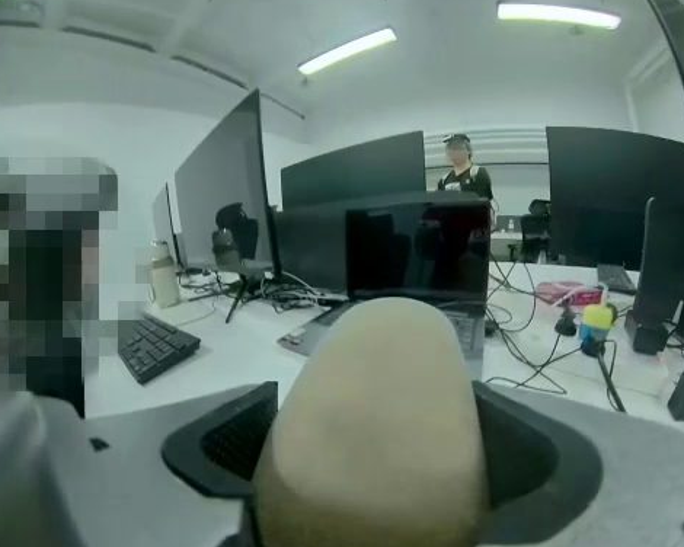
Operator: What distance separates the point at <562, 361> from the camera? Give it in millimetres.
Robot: About 202mm
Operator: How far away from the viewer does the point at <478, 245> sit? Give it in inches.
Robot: About 13.8in
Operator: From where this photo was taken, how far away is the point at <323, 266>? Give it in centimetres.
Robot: About 59.3cm
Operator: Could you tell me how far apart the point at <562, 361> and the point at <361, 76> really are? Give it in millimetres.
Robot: About 4158mm
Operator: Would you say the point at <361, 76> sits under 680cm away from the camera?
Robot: Yes
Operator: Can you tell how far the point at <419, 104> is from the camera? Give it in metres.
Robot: About 2.640m
